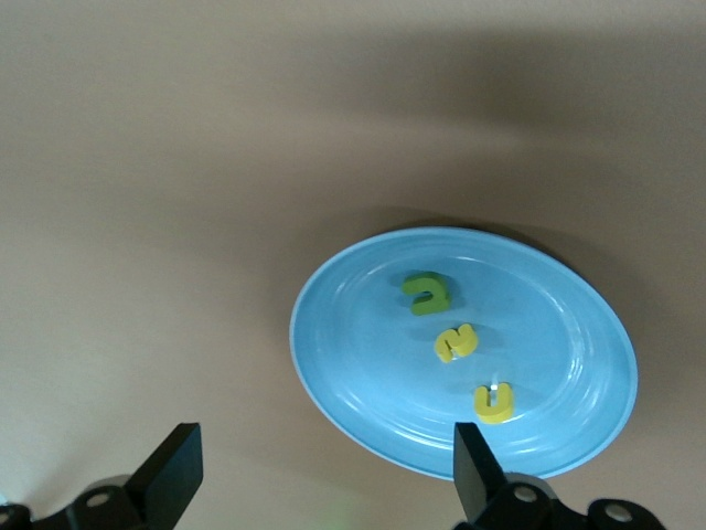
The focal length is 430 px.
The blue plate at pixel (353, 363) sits 12.2 centimeters from the gripper's fingertips.
